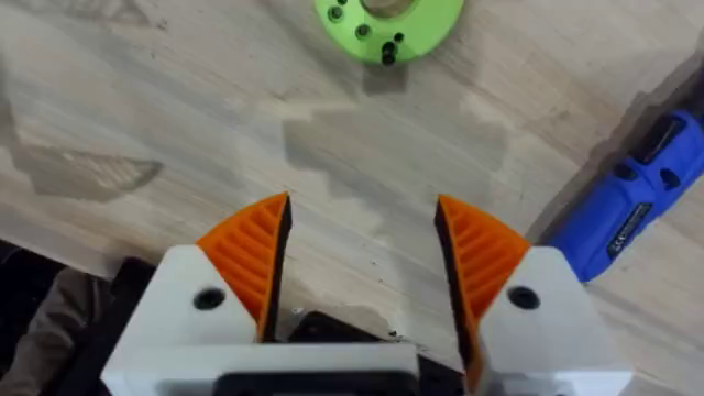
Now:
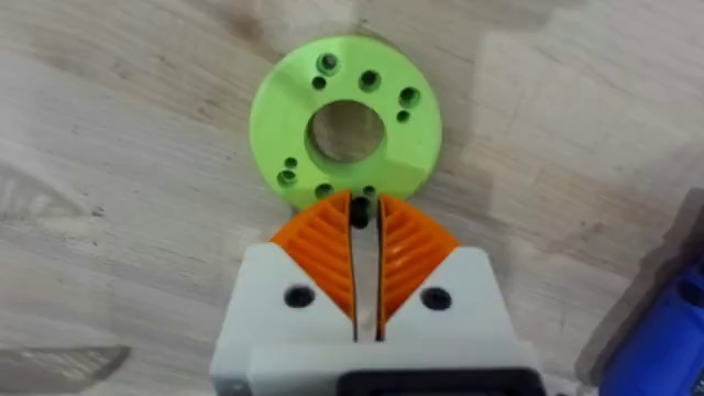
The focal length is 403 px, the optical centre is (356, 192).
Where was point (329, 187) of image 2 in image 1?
[368, 29]
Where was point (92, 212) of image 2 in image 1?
[157, 25]
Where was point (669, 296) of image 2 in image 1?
[606, 177]
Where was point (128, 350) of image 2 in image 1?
[159, 166]
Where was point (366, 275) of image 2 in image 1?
[376, 124]
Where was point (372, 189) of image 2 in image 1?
[401, 37]
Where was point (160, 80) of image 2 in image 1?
out of view
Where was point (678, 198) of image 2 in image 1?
[628, 98]
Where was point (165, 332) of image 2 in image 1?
[195, 154]
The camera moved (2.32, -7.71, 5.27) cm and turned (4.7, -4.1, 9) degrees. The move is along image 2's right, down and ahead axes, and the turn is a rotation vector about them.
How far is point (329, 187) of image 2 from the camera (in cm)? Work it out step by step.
In image 1: (368, 29)
Lens distortion: small
With the camera's turn undone = (368, 29) rotated by (-4.7, 4.1, -9) degrees = (374, 64)
Disparity in y = 64 - 187 = -123 px
Pixels from centre = 64 - 192 = -128 px
Depth = (focal length · move down - pixels from centre · move ahead) / disparity = (403 · (-7.71) - (-128) · 5.27) / (-123) = (-3107.13 - (-674.56)) / (-123) = -2432.57 / (-123) = 19.8 cm
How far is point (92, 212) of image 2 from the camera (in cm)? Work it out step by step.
In image 1: (157, 25)
Lens distortion: small
With the camera's turn undone = (157, 25) rotated by (-4.7, 4.1, -9) degrees = (177, 96)
Disparity in y = 96 - 212 = -116 px
Pixels from centre = 96 - 192 = -96 px
Depth = (focal length · move down - pixels from centre · move ahead) / disparity = (403 · (-7.71) - (-96) · 5.27) / (-116) = (-3107.13 - (-505.92)) / (-116) = -2601.21 / (-116) = 22.4 cm
